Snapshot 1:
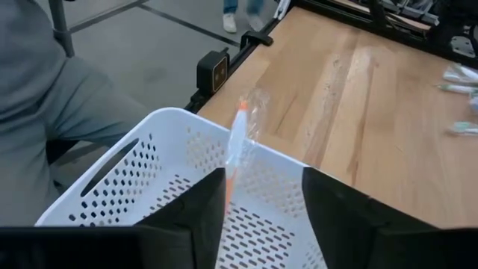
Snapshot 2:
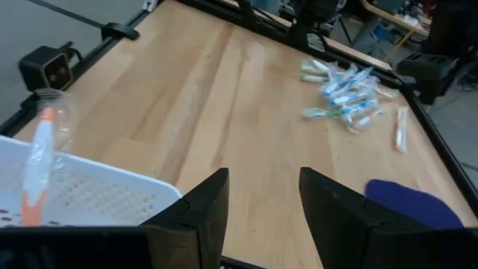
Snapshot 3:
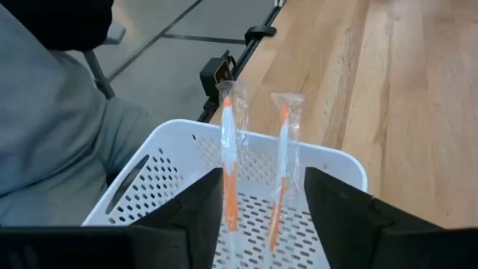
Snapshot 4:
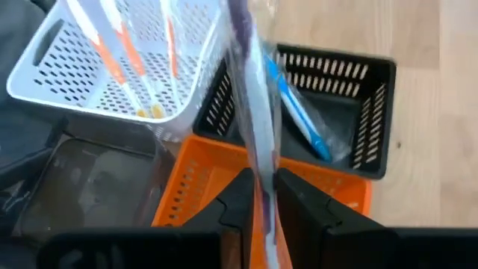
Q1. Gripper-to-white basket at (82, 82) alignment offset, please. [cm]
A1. left: 21.0 centimetres, then up: 1.2 centimetres

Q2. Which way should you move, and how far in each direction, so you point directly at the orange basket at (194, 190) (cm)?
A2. left: 5.4 centimetres, then down: 7.4 centimetres

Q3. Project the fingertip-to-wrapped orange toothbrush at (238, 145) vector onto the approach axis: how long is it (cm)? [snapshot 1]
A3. 9.3 centimetres

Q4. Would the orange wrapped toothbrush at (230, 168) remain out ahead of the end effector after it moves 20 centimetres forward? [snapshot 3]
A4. no

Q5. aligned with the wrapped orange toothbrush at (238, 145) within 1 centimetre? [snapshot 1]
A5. no

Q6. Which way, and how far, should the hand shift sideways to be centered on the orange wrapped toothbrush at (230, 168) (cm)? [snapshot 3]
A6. left: 2.0 centimetres

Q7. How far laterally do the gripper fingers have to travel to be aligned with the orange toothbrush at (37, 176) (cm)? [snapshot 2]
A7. left: 15.3 centimetres

